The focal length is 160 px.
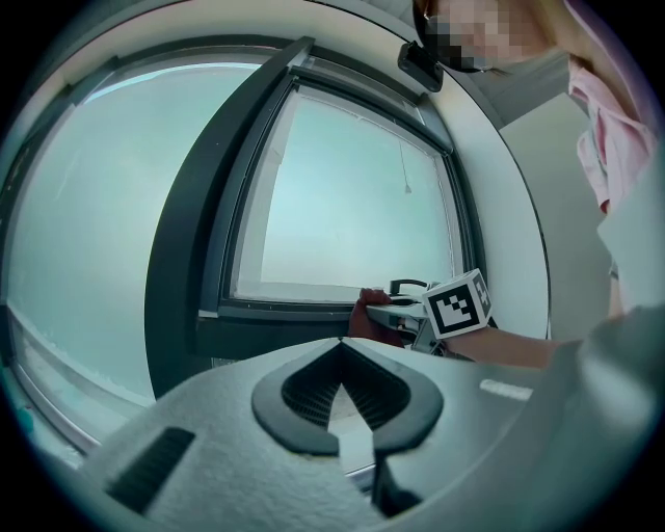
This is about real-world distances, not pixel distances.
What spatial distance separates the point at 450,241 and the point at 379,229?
40.1 cm

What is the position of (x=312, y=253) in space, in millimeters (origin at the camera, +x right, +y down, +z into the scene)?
(-57, -25, 370)

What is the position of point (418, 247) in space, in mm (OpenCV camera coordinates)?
(286, -55, 511)

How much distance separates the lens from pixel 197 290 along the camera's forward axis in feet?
0.649

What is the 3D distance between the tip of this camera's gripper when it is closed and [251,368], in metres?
0.067

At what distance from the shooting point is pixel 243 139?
0.839ft

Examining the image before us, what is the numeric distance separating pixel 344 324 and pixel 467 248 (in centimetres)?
61.2

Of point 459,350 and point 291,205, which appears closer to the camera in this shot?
point 459,350

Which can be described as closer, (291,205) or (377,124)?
(291,205)

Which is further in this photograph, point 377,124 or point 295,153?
point 377,124

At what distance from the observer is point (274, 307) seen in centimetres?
26.4

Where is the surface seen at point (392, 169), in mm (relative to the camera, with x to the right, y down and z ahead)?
(212, -356, 526)

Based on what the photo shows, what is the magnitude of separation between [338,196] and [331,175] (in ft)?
0.245

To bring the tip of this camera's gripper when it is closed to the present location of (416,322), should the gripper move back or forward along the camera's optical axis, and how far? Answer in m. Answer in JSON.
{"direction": "forward", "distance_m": 0.096}

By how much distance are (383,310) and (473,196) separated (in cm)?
76.3

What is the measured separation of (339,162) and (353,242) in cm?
26.3

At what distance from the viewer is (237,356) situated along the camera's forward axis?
0.221m

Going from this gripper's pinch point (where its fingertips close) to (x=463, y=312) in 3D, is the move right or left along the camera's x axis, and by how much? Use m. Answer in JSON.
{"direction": "right", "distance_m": 0.142}

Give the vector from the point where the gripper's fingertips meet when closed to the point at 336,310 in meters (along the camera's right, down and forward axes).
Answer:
(-0.008, 0.039, 0.193)

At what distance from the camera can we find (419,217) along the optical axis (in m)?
0.539

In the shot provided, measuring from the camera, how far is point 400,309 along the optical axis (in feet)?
0.771

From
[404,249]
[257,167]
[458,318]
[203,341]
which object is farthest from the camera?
[404,249]

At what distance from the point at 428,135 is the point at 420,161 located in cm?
14.0

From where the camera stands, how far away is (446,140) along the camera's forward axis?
604 mm

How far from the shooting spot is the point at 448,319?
162mm

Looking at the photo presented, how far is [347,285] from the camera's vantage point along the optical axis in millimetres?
390

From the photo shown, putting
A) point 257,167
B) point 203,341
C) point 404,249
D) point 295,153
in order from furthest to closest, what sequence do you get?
1. point 404,249
2. point 295,153
3. point 257,167
4. point 203,341
